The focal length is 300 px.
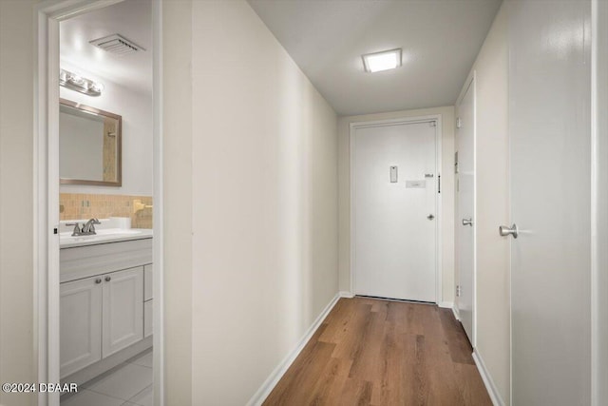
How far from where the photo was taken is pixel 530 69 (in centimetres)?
115

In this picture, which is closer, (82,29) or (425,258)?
(82,29)

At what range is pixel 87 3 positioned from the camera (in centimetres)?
126

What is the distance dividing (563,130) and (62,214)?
3.01m

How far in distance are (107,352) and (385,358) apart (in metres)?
1.93

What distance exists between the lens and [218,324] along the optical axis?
136cm

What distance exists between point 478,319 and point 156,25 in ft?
8.50

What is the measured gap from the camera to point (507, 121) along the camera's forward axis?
1.51 m

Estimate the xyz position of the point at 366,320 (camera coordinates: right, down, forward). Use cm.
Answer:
(62, 117, 294)

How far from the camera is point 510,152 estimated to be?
1383mm

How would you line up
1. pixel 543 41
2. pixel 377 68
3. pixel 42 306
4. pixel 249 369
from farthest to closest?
1. pixel 377 68
2. pixel 249 369
3. pixel 42 306
4. pixel 543 41

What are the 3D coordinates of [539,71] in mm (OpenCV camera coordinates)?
(851, -475, 1074)

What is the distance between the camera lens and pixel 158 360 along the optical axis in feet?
3.79

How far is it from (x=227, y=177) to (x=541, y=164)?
1266mm

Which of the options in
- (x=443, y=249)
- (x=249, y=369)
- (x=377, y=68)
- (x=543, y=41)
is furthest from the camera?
(x=443, y=249)

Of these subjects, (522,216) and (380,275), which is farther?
(380,275)

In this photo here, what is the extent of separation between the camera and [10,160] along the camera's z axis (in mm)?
1221

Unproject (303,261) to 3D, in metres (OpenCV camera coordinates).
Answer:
(0.00, 0.49, 2.49)

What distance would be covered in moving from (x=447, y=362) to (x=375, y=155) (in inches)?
90.0

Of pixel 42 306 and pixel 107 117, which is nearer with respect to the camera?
pixel 42 306

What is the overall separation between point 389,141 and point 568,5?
2.73 m

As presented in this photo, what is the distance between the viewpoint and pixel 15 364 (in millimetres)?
1227

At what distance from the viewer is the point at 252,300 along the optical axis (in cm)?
166
